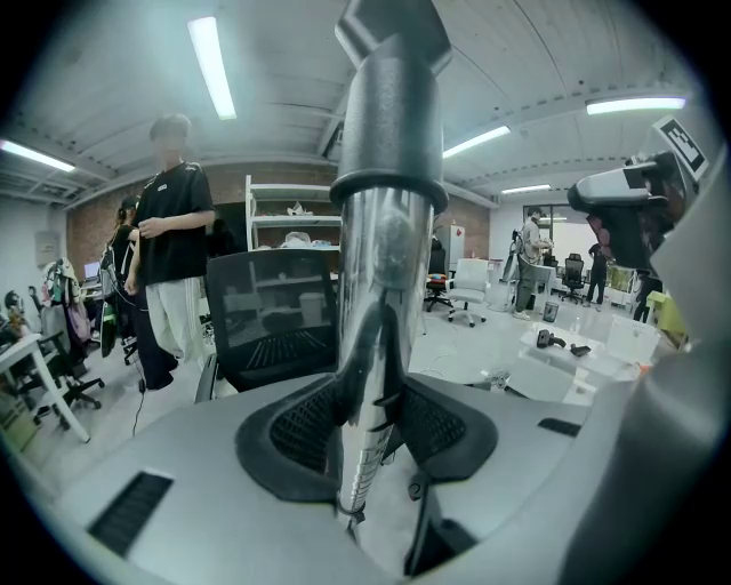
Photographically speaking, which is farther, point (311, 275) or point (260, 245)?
point (260, 245)

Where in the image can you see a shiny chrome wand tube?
(377,297)

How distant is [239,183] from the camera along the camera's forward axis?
232.8cm

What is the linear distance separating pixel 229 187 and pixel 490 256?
819.7 centimetres

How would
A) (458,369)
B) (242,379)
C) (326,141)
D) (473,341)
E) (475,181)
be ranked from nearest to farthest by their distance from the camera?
(242,379)
(458,369)
(473,341)
(326,141)
(475,181)

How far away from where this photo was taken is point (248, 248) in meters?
2.047

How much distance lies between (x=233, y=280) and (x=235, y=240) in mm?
2193

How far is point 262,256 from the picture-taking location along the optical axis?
0.663 metres

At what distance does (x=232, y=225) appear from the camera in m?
2.090

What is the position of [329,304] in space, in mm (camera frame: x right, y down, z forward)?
(-151, 63, 748)

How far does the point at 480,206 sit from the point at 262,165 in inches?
266.49

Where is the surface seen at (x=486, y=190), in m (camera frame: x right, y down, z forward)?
(4.143, -3.408, 4.720)

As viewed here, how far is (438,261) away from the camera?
10.663ft

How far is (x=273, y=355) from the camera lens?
0.627 metres

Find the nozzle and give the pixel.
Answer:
[388, 102]

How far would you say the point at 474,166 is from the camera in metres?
3.370

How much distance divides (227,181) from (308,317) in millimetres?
3265

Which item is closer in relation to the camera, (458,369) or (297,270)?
(297,270)

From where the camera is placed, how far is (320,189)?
235.0cm
